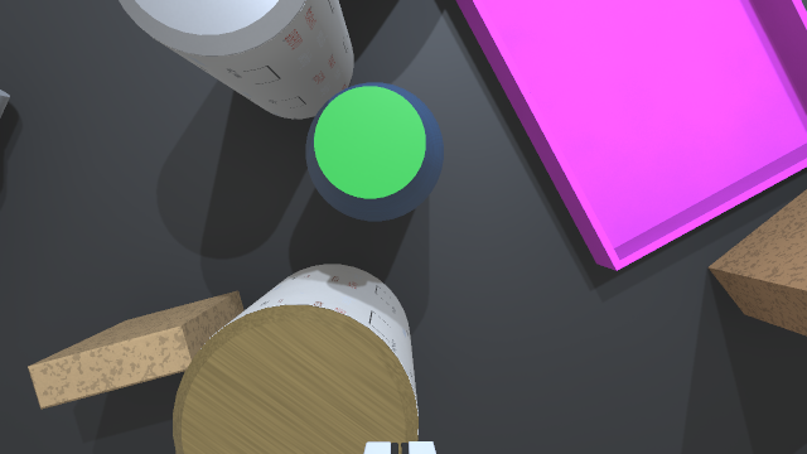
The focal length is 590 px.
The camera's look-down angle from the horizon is 87 deg.
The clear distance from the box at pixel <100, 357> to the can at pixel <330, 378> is 5 millimetres.
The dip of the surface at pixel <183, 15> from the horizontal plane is 0 deg.
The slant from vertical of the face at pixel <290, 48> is 0 deg.
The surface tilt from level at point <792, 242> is 90 deg.
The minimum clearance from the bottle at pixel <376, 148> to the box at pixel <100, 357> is 68 millimetres.
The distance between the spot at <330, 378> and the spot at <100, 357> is 90 millimetres.
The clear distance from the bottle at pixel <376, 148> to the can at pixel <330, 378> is 27 millimetres.
